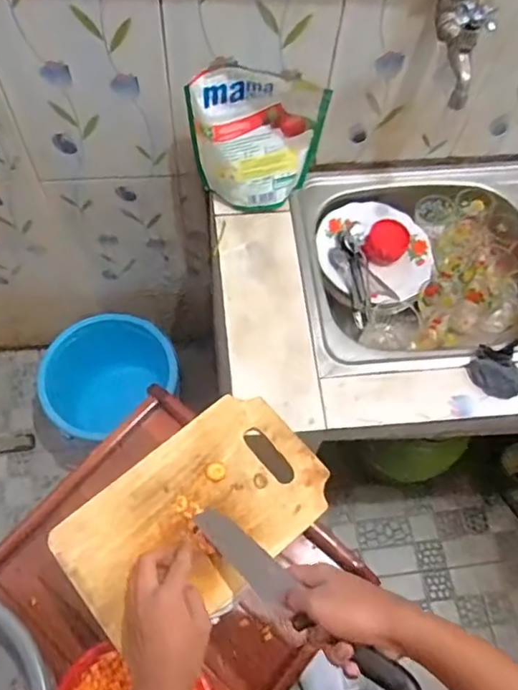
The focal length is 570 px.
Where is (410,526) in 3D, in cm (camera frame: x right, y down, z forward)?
(38.1, 46.3, 144.9)

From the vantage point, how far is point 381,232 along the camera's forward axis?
998 millimetres

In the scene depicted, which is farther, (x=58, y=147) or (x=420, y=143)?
(x=420, y=143)

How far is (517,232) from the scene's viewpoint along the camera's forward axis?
103.6cm

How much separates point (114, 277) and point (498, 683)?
44.02 inches

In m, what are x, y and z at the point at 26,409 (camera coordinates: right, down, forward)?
(-0.633, 0.175, 1.513)

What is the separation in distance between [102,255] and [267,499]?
774mm

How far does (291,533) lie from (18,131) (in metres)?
0.741

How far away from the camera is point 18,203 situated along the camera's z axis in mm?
1059

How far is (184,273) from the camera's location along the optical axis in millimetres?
1288

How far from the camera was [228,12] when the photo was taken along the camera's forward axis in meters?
0.770

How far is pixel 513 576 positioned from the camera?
1.479 meters

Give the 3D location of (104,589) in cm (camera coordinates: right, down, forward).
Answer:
(-16.6, 26.1, 59.3)

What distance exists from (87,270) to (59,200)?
0.886ft

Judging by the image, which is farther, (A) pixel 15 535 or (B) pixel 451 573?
(B) pixel 451 573

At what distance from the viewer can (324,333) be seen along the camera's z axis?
902 millimetres

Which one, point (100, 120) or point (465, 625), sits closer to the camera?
point (100, 120)

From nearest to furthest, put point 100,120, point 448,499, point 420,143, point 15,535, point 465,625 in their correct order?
point 15,535
point 100,120
point 420,143
point 465,625
point 448,499

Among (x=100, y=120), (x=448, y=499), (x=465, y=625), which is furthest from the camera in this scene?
(x=448, y=499)

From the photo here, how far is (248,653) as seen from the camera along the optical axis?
2.479 feet

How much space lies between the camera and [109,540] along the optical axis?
615mm

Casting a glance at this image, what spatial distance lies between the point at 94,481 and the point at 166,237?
0.542 m

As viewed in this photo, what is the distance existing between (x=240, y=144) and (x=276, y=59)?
0.128m
